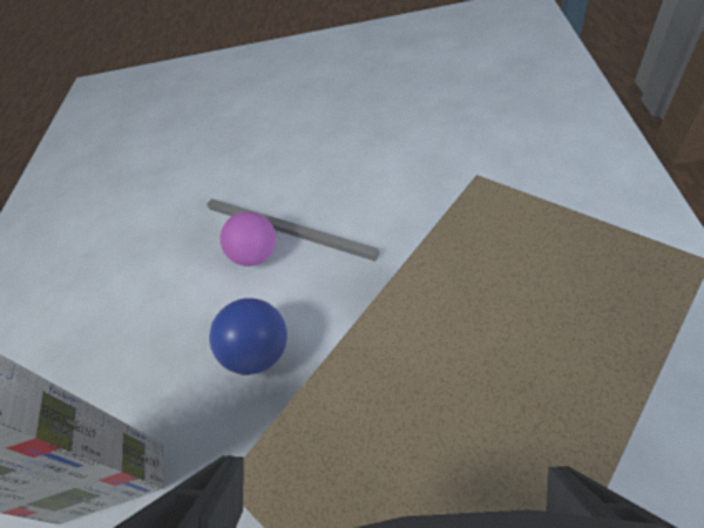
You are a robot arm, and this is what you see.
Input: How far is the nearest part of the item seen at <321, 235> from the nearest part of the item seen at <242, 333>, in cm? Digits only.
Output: 10.0
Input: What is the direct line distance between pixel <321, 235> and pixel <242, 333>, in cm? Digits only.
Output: 15.6
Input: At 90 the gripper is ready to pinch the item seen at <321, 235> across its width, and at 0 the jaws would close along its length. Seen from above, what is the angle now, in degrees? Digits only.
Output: 26
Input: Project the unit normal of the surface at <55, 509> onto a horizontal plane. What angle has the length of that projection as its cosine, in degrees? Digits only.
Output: 0
